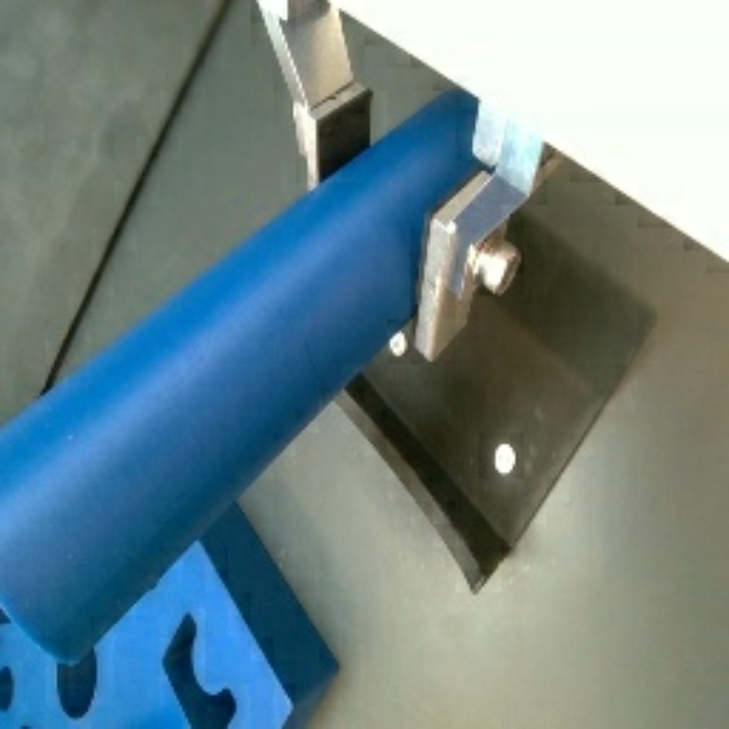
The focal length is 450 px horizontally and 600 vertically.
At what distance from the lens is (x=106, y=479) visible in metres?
0.092

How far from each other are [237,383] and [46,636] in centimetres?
5.4

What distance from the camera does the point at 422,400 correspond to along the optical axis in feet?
0.819

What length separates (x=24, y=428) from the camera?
94 millimetres

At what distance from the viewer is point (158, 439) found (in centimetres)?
9.7

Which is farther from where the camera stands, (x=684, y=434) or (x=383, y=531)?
(x=383, y=531)

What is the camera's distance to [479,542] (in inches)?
7.42

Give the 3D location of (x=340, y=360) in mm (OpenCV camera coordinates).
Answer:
(-4, -2, 123)

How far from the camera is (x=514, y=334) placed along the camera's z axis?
0.232 m

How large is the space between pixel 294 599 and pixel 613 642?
17.3 cm

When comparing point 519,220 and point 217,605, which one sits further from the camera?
point 217,605

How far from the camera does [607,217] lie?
0.738ft

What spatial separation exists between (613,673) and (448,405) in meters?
0.119

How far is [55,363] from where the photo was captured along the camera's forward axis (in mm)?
419

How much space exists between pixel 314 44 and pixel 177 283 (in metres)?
0.268

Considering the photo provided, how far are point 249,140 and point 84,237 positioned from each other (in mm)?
172

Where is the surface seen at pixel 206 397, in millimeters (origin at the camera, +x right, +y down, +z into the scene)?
(-34, 5, 102)

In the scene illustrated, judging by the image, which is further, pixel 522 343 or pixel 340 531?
pixel 340 531

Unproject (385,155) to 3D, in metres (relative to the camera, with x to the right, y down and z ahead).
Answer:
(0.009, -0.049, 0.138)

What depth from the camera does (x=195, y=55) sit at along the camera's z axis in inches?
14.67

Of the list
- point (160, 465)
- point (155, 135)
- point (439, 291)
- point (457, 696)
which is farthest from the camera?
point (155, 135)

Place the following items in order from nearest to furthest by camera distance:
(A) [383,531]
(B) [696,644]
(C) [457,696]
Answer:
(B) [696,644]
(C) [457,696]
(A) [383,531]

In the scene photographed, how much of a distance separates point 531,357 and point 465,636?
11.4 cm
